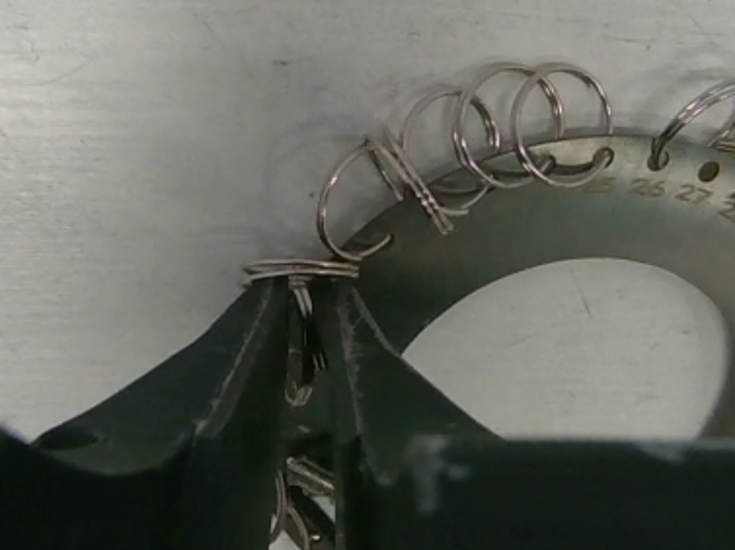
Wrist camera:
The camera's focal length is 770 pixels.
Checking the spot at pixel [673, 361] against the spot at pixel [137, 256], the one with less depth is the spot at pixel [137, 256].
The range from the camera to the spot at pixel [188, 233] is 14.7 centimeters.
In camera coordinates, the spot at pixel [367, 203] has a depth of 15.0 centimeters.
